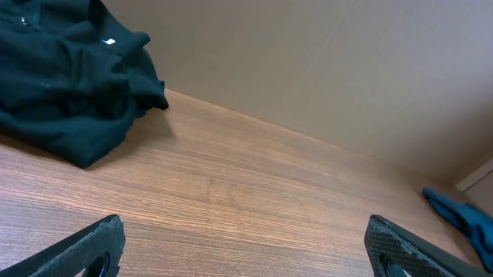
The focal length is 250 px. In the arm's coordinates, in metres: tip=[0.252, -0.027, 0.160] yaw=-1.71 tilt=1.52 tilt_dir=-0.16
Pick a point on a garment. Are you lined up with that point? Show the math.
Garment: pixel (81, 85)
Where the gripper would land if lowered vertically: below the picture
Offset right in the picture ≈ -0.178 m
Offset up in the picture ≈ 0.224 m
Picture right, in the arm's axes = (cos(yaw), sin(yaw)) = (cos(-1.71), sin(-1.71)) = (-0.139, -0.990)
Picture up, in the arm's axes = (-sin(yaw), cos(yaw)) = (0.990, -0.139)
Move = offset right × picture right + offset up × picture up = -0.178 × (-0.139, -0.990) + 0.224 × (0.990, -0.139) = (0.247, 0.145) m
Goal = tip + move = (0.252, -0.027) + (0.247, 0.145) = (0.499, 0.118) m
Distance to move = √(0.247² + 0.145²) = 0.286 m
Lined up (within 0.02 m)? 0.286 ≥ 0.02, so no
